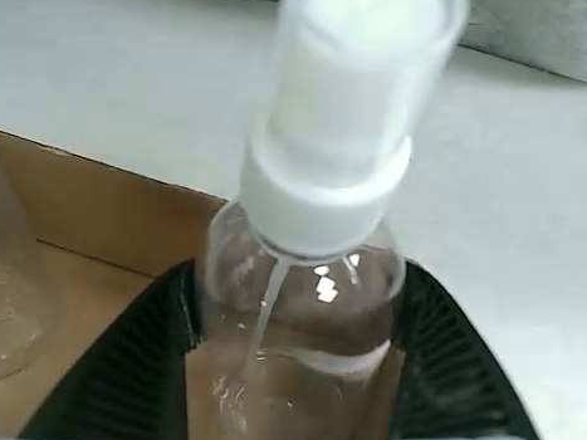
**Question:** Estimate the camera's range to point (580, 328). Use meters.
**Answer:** About 0.22 meters

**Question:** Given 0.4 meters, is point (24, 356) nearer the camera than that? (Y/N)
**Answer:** Y

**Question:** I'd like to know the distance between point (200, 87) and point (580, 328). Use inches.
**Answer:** About 8 inches

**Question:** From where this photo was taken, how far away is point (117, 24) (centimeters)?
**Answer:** About 31 centimeters

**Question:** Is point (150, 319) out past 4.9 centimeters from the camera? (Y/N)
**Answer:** Y

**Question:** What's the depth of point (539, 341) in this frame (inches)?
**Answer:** About 8 inches

